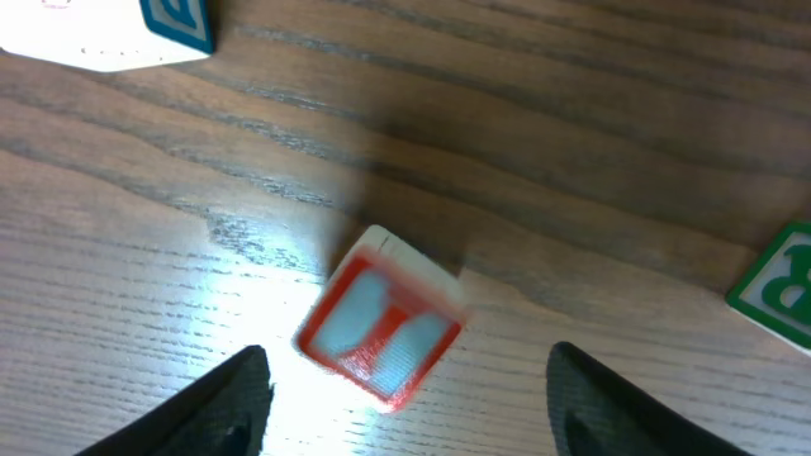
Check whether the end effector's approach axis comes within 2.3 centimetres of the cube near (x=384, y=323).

yep

